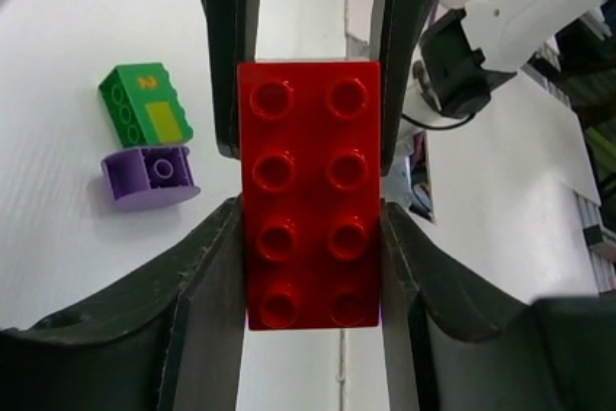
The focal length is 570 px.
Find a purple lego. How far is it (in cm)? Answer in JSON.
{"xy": [148, 177], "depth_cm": 37.7}
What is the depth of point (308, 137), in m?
0.127
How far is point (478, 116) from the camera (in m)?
0.822
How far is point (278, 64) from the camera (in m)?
0.125
